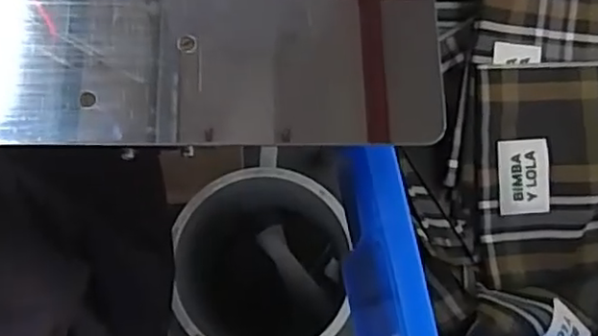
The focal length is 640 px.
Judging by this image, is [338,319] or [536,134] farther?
[338,319]

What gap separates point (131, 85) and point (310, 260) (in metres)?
0.794

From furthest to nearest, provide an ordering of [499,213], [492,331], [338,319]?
[338,319], [499,213], [492,331]

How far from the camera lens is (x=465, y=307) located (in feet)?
1.509

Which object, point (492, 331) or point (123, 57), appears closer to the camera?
point (123, 57)

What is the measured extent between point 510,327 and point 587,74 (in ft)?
0.723

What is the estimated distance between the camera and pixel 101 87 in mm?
298

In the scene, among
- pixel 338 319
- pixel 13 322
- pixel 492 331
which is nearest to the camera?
pixel 13 322

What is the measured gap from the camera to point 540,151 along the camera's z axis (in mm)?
527

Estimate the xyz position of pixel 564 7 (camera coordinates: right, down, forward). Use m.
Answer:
(0.216, -0.131, 0.526)

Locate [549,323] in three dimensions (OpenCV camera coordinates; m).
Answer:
(0.188, 0.117, 0.490)

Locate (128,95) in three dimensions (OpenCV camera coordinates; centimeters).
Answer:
(-8.1, -3.5, 29.8)

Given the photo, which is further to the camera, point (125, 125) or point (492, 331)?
point (492, 331)

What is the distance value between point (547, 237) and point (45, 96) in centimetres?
40.8

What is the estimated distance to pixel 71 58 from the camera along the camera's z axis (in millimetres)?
301

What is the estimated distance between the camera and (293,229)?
104.9cm

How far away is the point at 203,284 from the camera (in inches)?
38.95

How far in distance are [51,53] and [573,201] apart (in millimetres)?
416

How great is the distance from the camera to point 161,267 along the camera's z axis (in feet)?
1.647

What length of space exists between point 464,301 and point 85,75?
1.012 feet

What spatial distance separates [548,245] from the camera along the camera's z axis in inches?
21.07

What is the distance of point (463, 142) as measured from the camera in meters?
0.509

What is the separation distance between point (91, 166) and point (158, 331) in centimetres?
13.8
